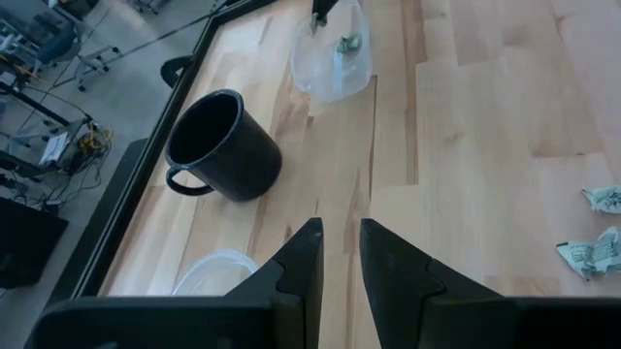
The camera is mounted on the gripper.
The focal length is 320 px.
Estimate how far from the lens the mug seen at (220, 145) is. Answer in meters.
about 0.293 m

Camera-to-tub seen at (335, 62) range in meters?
about 0.420 m

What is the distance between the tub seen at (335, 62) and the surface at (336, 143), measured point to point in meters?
about 0.136 m

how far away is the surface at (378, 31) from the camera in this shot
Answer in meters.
about 0.416 m

